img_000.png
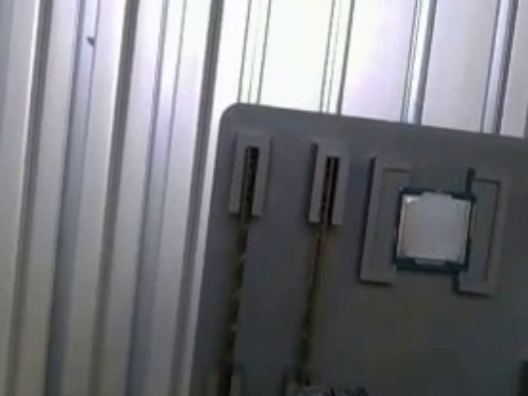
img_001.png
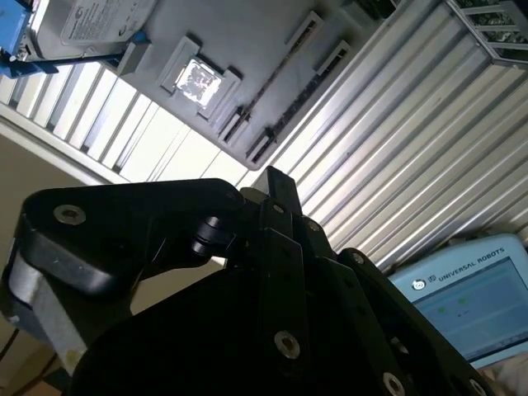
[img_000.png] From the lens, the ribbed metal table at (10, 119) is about 36 centimeters away.
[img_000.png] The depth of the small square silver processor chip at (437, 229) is 35 centimeters.
